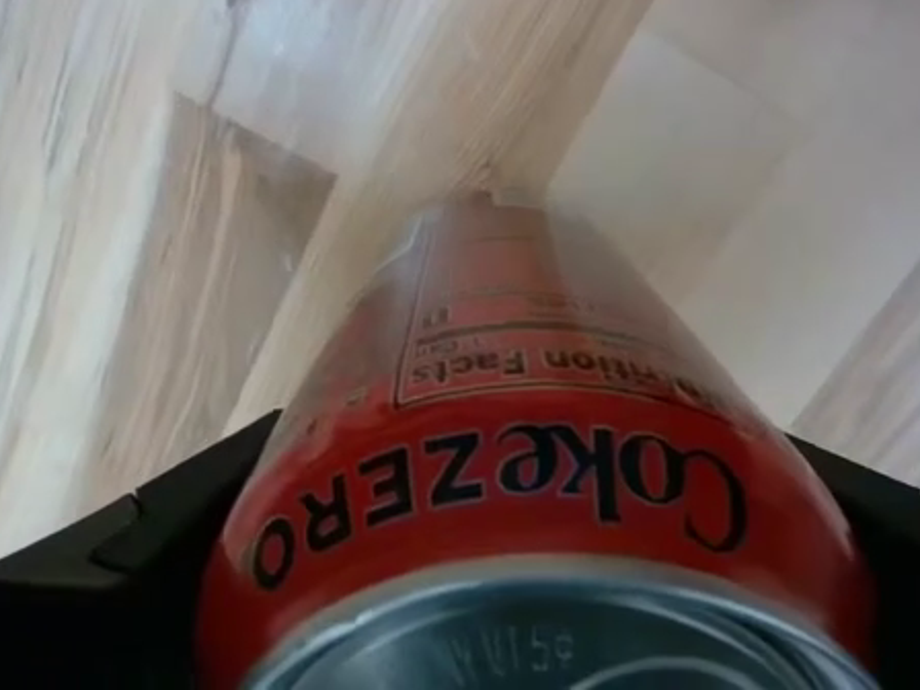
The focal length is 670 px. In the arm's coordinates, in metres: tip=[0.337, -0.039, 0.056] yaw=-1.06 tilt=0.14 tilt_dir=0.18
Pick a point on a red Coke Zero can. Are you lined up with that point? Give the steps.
Red Coke Zero can: at (530, 506)
Spot straight below the gripper: (505, 442)
Error right in the image ≈ -0.005 m (measured in the arm's xy plane; from this camera angle, the point appears right of the landing spot)
Error up in the image ≈ 0.016 m (measured in the arm's xy plane; from this camera angle, the point appears below the landing spot)
Image right, in the arm's axes = (cos(yaw), sin(yaw)) = (cos(-1.06), sin(-1.06)) = (0.489, -0.872)
Image up, in the arm's axes = (-sin(yaw), cos(yaw)) = (0.872, 0.489)
Move = error right * image right + error up * image up = -0.005 * (0.489, -0.872) + 0.016 * (0.872, 0.489) = (0.012, 0.012) m
Target = tip + move = (0.337, -0.039) + (0.012, 0.012) = (0.349, -0.027) m
Distance to move = sqrt(0.012^2 + 0.012^2) = 0.017 m
Lined up (within 0.02 m)? 0.017 < 0.02, so yes
